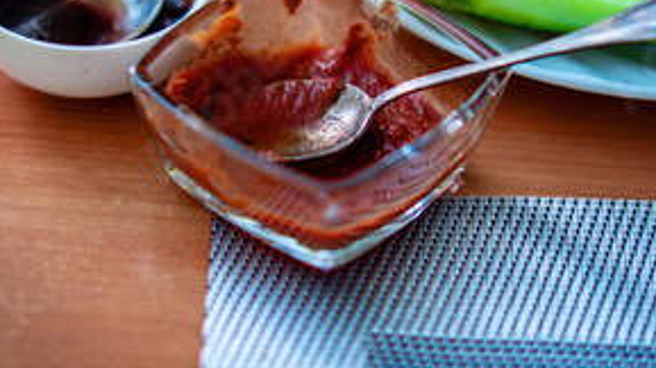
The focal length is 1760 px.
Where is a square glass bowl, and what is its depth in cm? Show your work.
Position in the image: (255, 57)
Opposite edges: (132, 80), (482, 135)
Size in the image = √((482 - 132)² + (135 - 80)²) = 354 px
Physical size ≈ 8.9 cm
Depth = focal length × physical size / size in the image = 1760 × 8.9 / 354 = 44.2 cm
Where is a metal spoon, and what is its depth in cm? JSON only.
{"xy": [589, 37], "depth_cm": 44.3}
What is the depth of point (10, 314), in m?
0.437
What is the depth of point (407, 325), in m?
0.438
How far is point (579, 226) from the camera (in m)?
0.463
